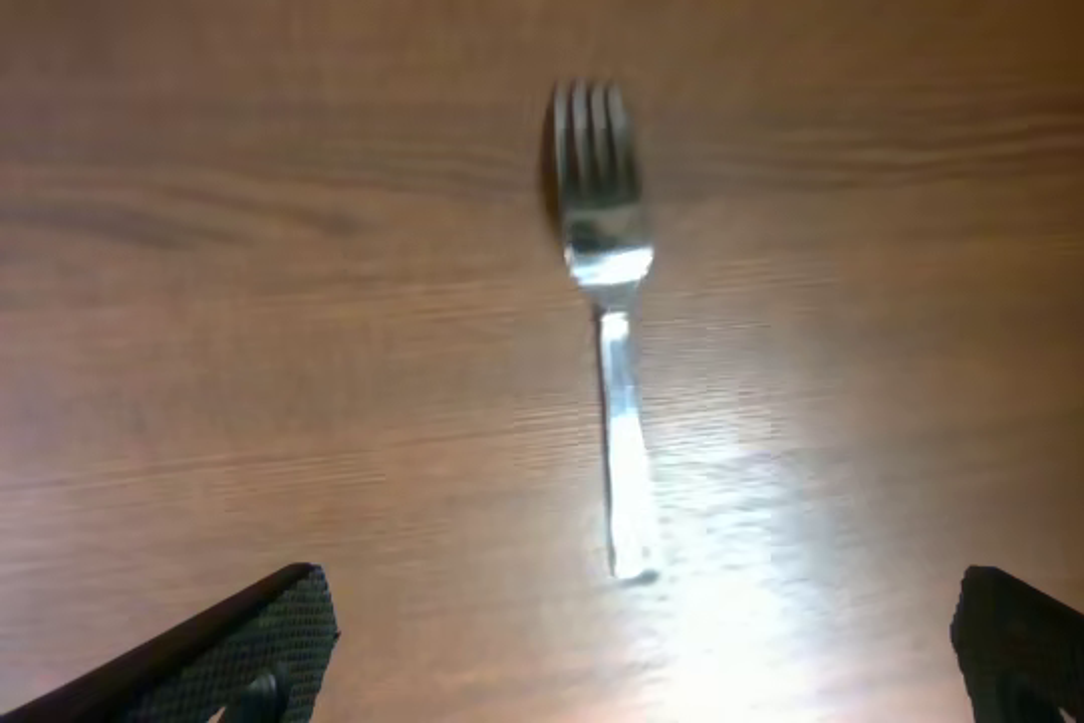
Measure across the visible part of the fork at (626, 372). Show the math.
True size ≈ 18.5 cm
Edge pixels: (584, 83), (656, 572)
Size in pixels = √((656 − 584)² + (572 − 83)²) = 494 px
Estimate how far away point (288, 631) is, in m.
0.084
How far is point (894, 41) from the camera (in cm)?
21.1
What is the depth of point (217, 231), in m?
0.194
